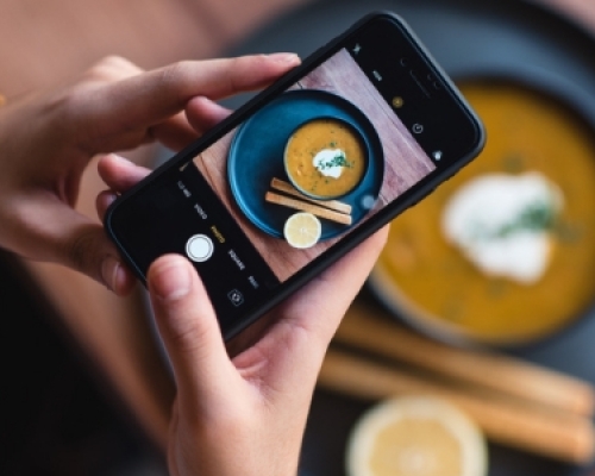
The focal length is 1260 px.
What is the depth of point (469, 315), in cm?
63.0
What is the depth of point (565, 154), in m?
0.637
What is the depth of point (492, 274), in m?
0.633
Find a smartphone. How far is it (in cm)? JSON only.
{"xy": [302, 169], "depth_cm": 48.1}
